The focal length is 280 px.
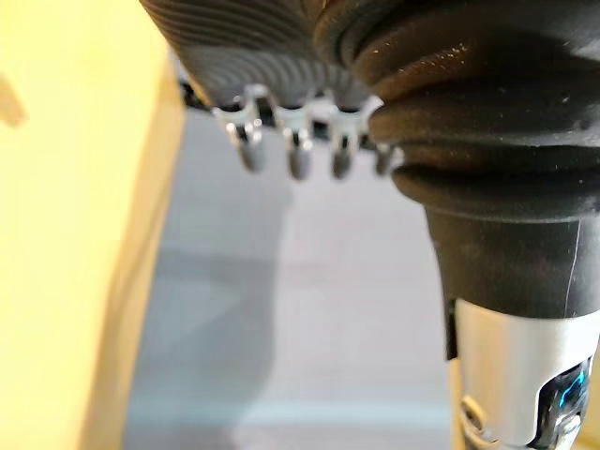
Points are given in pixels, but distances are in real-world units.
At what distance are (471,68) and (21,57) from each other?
250mm

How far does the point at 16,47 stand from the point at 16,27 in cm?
1.1

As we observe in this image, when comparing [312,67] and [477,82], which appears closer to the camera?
[477,82]

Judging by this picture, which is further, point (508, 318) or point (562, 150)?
point (508, 318)

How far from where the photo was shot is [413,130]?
0.065 meters

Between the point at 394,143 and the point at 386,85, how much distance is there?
0.014m

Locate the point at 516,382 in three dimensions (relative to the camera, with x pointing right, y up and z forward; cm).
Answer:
(5.8, -4.2, 8.0)

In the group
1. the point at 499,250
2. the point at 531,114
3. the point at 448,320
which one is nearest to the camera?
the point at 531,114

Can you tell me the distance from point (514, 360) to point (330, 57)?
97mm

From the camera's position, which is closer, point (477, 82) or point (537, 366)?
point (477, 82)

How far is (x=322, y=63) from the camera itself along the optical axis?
0.088m

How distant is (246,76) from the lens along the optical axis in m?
0.099

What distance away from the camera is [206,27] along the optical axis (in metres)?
0.079

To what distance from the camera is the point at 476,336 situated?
0.085 metres

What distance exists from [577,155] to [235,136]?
5.31 inches

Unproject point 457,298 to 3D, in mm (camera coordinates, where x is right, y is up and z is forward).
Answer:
(46, -20, 88)

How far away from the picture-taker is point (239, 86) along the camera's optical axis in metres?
0.105

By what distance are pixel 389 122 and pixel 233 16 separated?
50 mm

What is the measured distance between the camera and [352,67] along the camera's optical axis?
7.5 cm

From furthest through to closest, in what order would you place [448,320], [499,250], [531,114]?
1. [448,320]
2. [499,250]
3. [531,114]

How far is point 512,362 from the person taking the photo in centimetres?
7.9

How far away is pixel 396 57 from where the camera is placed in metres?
0.063

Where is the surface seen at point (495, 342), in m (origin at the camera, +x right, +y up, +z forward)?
(0.053, -0.031, 0.081)
